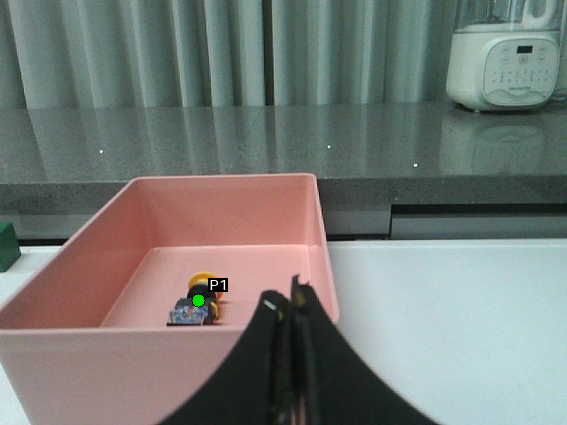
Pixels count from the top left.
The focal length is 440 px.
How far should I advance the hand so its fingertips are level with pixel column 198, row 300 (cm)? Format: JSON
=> {"result_cm": 26.8}
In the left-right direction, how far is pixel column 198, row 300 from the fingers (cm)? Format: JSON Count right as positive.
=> {"right_cm": -8.6}
